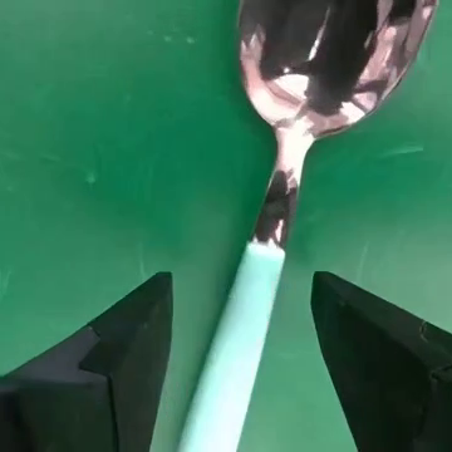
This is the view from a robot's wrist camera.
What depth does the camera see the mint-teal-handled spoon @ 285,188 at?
about 107mm

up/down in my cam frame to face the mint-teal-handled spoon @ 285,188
up

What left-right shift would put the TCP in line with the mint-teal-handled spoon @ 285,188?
right by 8mm

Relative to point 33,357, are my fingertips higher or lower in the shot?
higher

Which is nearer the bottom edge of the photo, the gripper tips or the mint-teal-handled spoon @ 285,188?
the gripper tips

